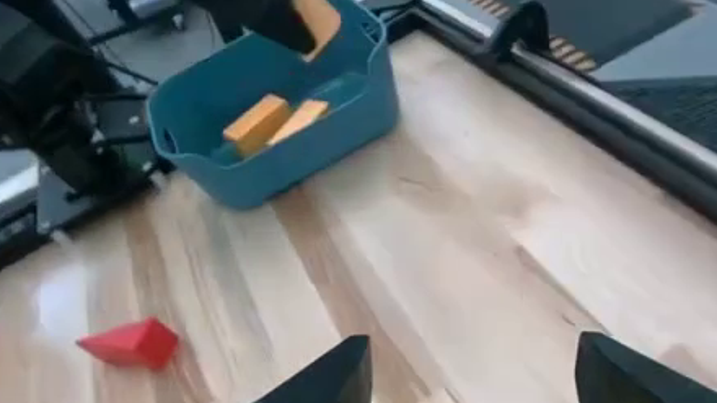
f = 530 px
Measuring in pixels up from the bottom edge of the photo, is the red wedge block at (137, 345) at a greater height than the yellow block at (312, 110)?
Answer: no
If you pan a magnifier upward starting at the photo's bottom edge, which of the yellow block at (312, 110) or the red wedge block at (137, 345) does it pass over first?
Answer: the red wedge block
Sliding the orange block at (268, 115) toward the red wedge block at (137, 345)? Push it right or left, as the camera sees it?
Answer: left
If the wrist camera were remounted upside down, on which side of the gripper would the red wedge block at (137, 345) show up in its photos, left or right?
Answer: right
